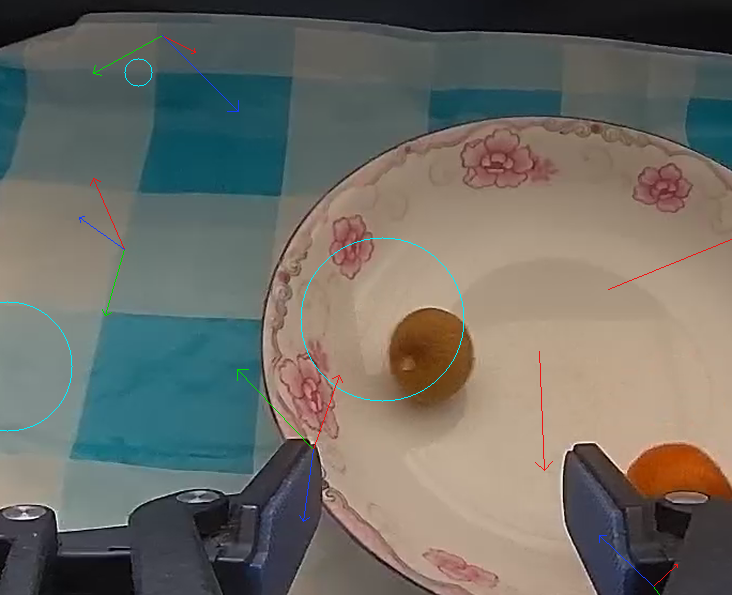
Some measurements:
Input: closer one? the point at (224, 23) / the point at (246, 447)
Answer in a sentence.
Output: Of the point at (224, 23) and the point at (246, 447), the lower depth value goes to the point at (246, 447).
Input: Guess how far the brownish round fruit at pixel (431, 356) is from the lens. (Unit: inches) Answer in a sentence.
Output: In this image, the depth of the brownish round fruit at pixel (431, 356) is roughly 9.0 in.
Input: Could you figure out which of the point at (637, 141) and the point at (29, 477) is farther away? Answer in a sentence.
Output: Looking at the point at (637, 141) and the point at (29, 477), the one further back is the point at (637, 141).
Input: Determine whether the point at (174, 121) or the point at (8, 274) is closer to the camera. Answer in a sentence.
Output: Comparing how far the point at (174, 121) and the point at (8, 274) are from the camera, the nearer is the point at (8, 274).
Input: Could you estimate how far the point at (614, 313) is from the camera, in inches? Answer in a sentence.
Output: The point at (614, 313) has a depth from the camera of 10.1 in.
